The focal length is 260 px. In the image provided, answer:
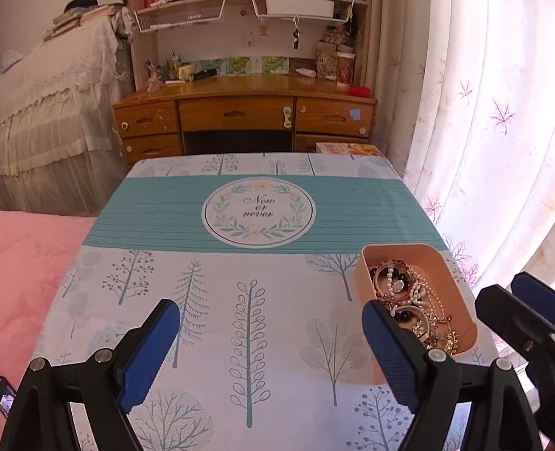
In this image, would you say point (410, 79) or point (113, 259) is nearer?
point (113, 259)

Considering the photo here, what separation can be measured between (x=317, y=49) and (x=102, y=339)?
4.952ft

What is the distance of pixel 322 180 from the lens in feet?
1.77

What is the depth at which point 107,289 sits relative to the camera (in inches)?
12.49

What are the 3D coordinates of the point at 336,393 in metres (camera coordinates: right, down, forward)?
(0.064, 0.178, 0.230)

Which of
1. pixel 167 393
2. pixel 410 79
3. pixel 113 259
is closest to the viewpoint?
pixel 167 393

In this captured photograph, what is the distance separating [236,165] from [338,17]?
1047 mm

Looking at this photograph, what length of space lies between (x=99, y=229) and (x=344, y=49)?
1.39m

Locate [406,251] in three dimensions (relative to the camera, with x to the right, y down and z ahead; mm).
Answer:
(186, 37, 344)

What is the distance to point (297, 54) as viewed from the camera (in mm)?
1262

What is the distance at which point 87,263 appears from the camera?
0.35 m

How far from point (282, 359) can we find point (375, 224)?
0.937ft

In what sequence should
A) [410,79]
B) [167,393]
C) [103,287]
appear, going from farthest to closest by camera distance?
1. [410,79]
2. [103,287]
3. [167,393]

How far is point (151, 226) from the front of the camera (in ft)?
1.39

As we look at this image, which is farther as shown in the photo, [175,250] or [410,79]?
[410,79]

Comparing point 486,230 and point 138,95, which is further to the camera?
point 138,95

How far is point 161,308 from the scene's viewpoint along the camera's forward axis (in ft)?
0.32

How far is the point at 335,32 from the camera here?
3.615 ft

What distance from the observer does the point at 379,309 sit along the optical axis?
0.332 ft

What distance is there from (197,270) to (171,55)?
4.889 ft

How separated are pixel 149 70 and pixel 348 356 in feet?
5.08

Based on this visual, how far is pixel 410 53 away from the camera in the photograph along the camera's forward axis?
0.69 metres

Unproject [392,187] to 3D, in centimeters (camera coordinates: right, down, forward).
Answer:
(25.5, -8.5, 53.6)
